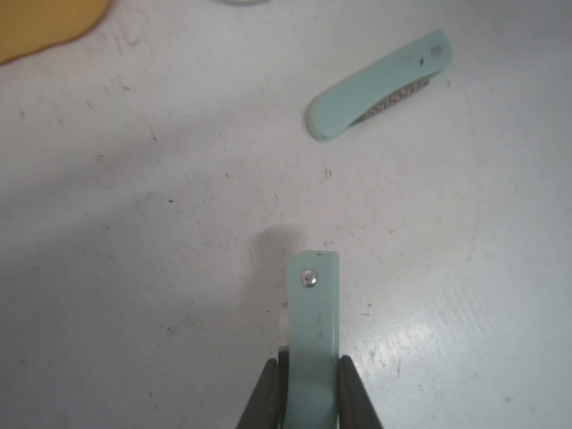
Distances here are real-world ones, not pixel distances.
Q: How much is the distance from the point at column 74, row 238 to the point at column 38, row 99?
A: 7.3 cm
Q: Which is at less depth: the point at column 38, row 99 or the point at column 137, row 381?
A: the point at column 137, row 381
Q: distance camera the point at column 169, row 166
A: 12.3 cm
